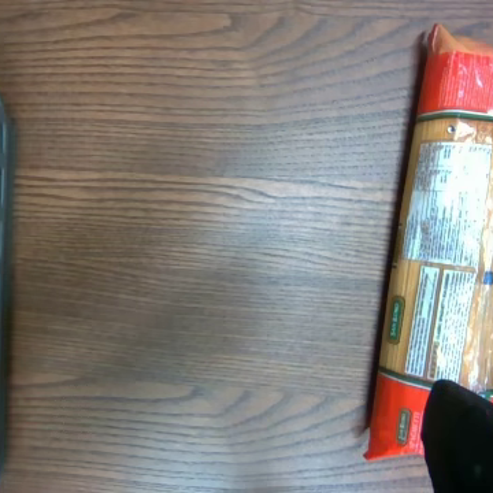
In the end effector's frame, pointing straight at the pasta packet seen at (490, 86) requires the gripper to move up.
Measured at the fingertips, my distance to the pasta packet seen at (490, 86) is 314 mm.
